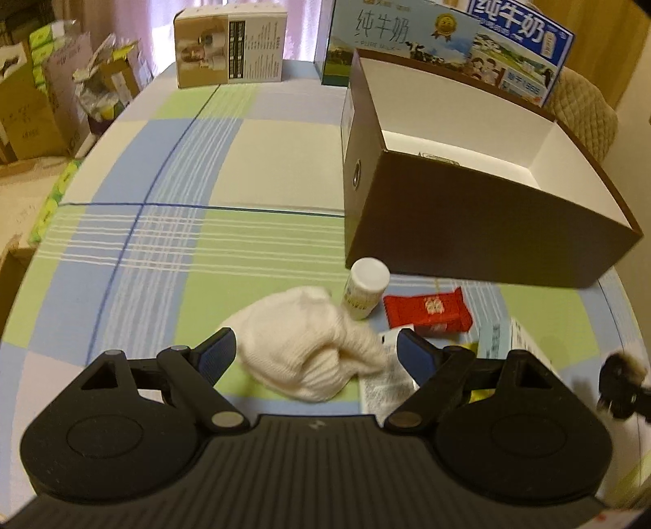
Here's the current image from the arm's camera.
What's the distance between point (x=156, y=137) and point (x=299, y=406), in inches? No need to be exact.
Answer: The distance is about 14 inches.
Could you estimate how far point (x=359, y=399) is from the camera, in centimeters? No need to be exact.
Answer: Depth: 20 centimeters.
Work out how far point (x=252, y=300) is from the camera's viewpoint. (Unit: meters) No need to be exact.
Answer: It's roughly 0.23 meters from the lens.
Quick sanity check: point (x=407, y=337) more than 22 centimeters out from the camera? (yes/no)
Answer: no
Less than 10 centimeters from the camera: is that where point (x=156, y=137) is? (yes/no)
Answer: no
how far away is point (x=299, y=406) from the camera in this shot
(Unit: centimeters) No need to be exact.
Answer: Estimated at 19 centimeters.
